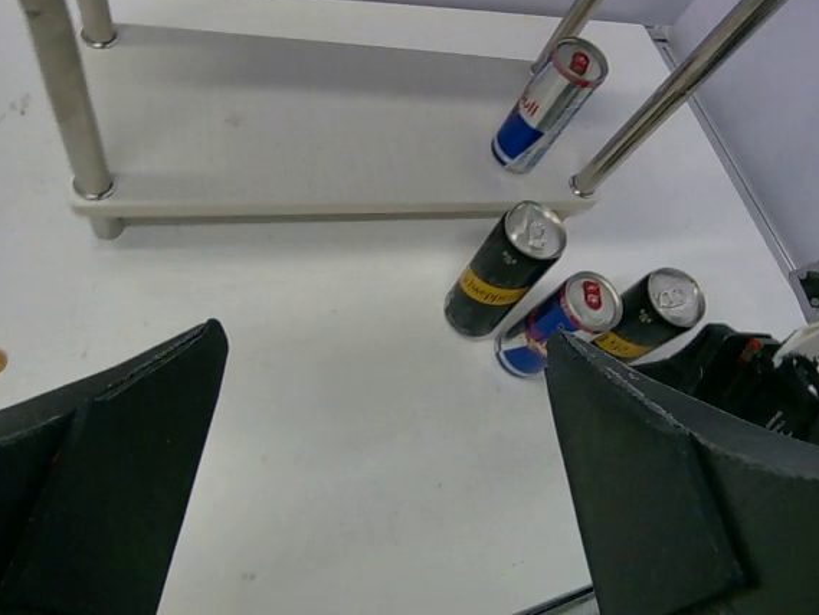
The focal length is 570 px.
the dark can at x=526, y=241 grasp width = 5.2 centimeters
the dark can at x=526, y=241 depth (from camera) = 43.6 centimeters
